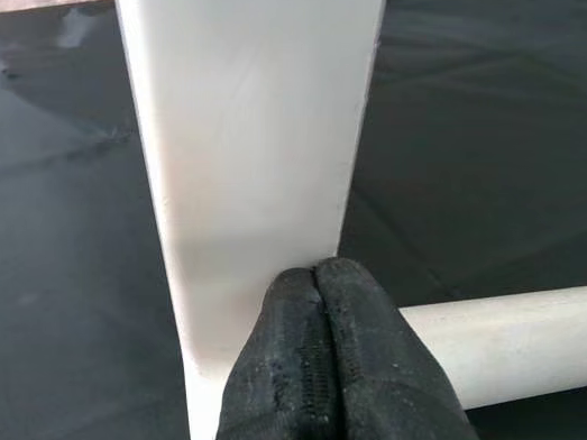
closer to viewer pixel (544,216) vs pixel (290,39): Pixel (290,39)
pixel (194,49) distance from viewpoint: 6.9 cm
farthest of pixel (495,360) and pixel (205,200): Pixel (495,360)
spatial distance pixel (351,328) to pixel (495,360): 12.2 cm
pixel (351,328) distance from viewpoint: 6.7 cm
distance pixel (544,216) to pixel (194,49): 30.3 cm
